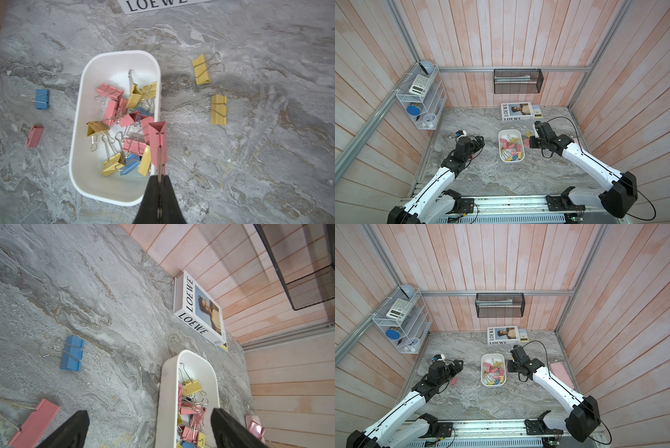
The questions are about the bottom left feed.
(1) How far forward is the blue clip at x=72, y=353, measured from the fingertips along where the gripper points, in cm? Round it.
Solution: 11 centimeters.
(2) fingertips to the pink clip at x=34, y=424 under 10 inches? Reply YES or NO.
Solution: YES.
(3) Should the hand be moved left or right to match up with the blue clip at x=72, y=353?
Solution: Left.
